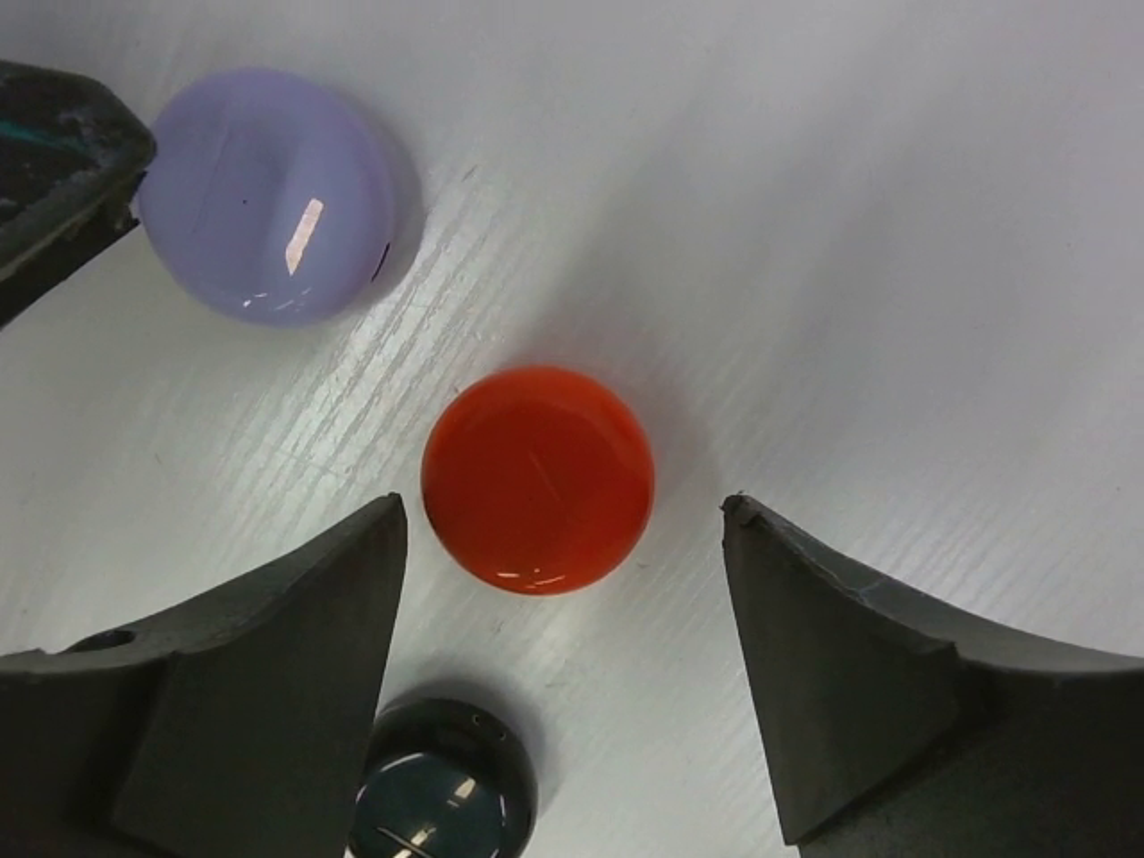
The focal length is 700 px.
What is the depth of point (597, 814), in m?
0.180
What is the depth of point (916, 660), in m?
0.068
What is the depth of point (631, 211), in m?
0.145
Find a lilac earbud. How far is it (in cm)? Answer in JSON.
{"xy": [269, 215], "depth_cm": 12.9}
